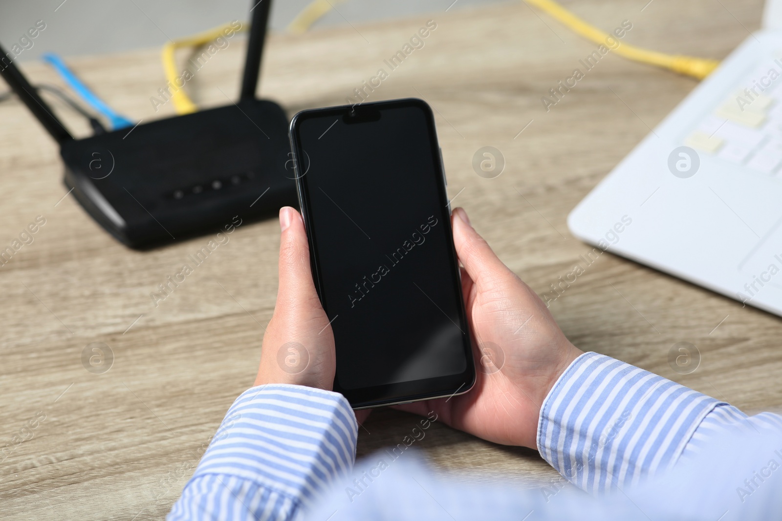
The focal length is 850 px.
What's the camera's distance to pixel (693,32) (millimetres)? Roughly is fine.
635 mm
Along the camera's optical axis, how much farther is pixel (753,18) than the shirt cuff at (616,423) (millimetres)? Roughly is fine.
233 mm
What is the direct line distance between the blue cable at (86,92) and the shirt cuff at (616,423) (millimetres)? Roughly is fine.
418 mm
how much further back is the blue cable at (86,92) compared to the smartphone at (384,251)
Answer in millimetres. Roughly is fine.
144 mm
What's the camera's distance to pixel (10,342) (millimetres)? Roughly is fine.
467 mm
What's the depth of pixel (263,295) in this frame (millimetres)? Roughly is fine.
486 mm
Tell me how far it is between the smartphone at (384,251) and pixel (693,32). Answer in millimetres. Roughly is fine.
339 mm
